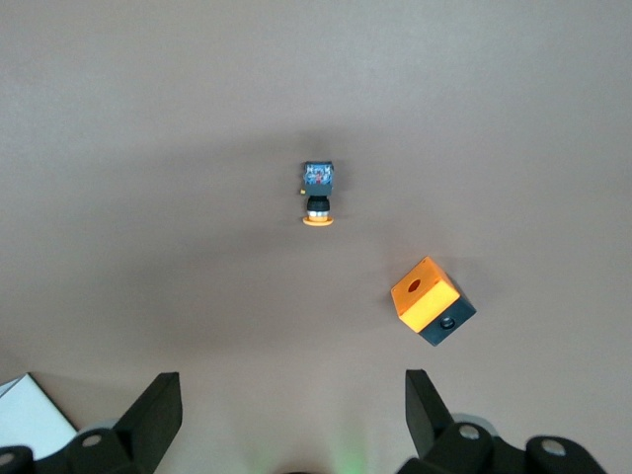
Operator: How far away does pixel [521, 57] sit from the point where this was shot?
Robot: 17.0 inches
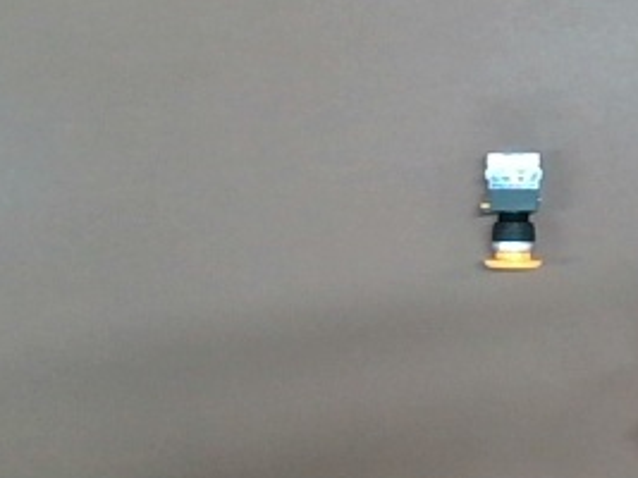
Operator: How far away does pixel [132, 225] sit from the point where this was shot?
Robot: 27.0 inches
